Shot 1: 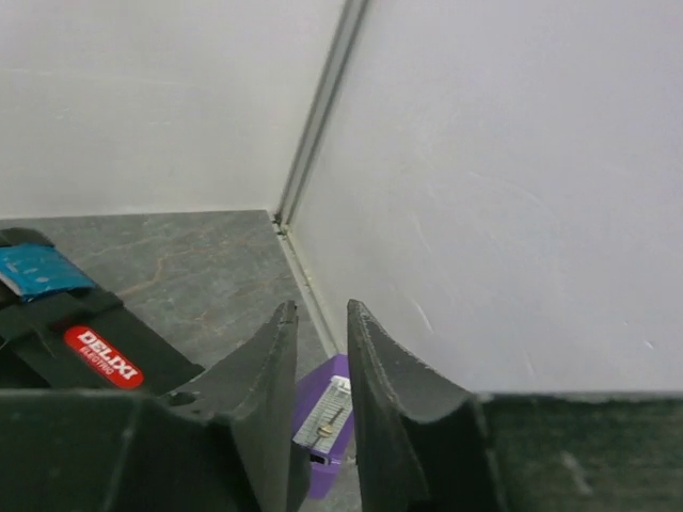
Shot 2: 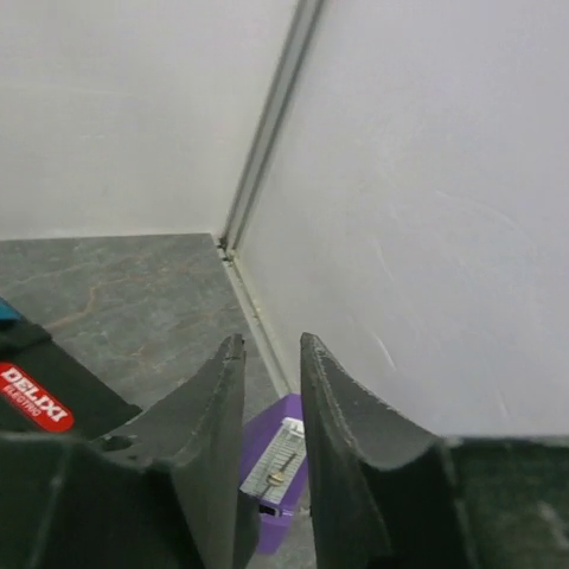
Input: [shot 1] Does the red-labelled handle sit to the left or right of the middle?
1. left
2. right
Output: 1.
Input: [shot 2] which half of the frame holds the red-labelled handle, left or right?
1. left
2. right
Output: 1.
